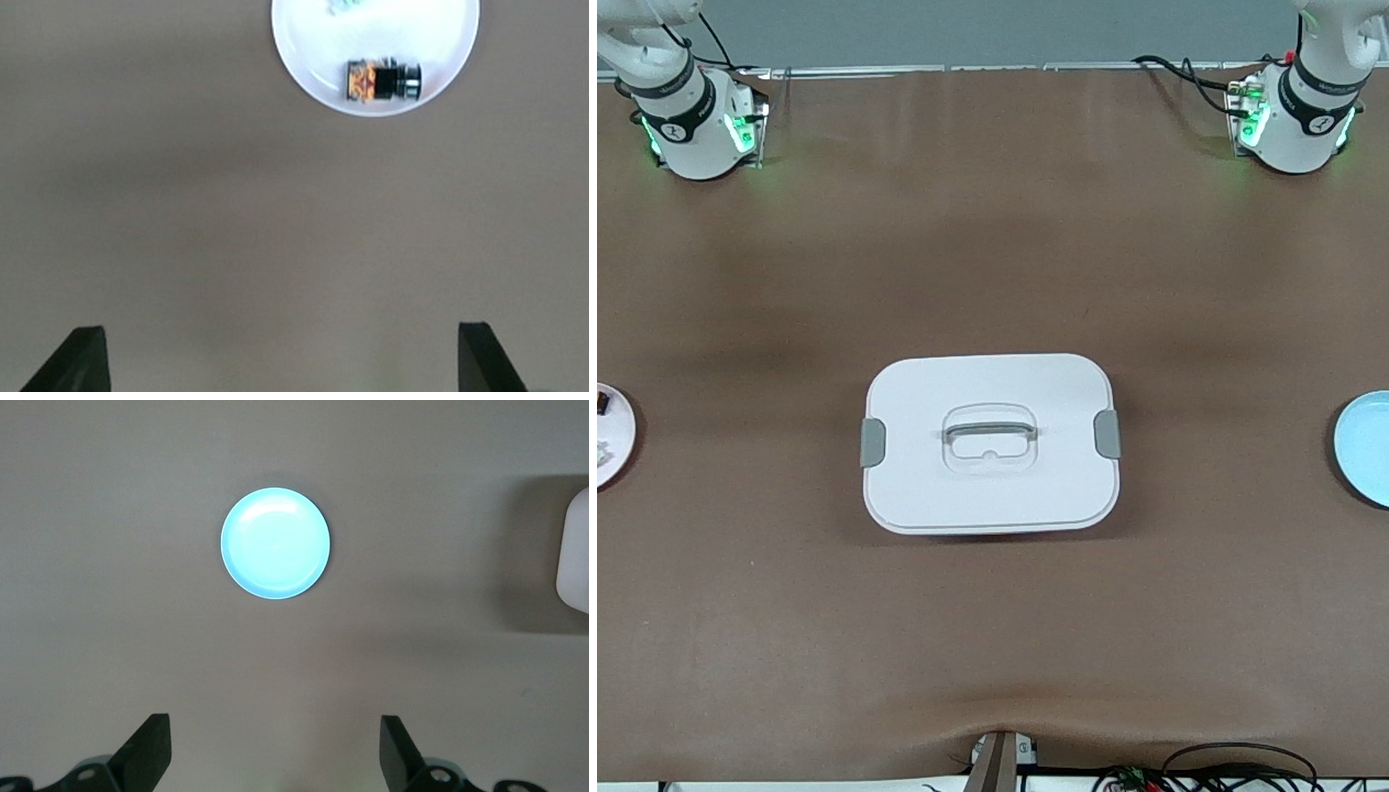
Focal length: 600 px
the orange switch @ 380,77 L/R: Right.
the orange switch @ 380,77 distance along gripper axis: 37.7 cm.
